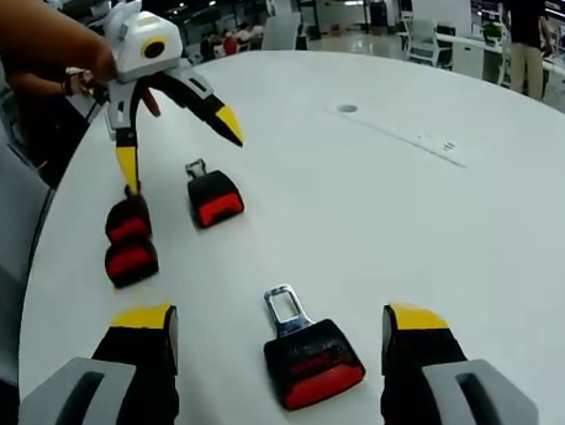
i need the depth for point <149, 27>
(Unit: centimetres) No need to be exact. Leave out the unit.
18
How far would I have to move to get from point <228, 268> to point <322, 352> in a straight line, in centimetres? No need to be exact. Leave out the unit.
12
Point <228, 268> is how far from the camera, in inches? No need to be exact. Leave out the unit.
9
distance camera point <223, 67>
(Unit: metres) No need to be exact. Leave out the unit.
1.22
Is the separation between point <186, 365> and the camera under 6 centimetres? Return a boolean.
false
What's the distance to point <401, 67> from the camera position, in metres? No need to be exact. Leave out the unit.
0.76
